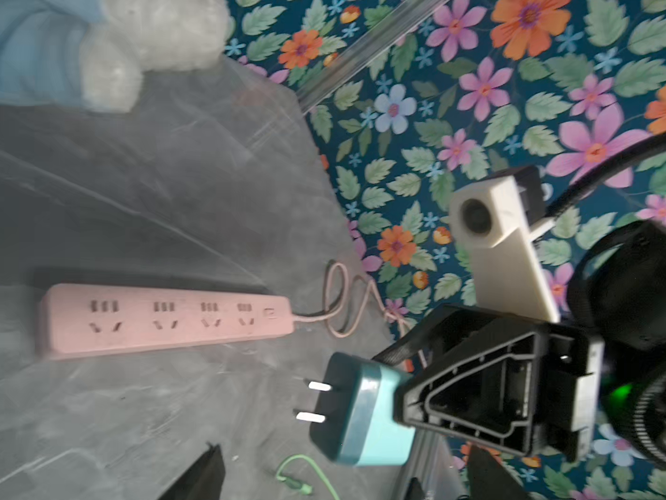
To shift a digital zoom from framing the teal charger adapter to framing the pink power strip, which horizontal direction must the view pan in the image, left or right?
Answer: left
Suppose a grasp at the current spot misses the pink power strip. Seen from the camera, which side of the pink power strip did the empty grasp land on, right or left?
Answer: right
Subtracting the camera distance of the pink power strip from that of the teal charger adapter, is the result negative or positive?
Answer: negative
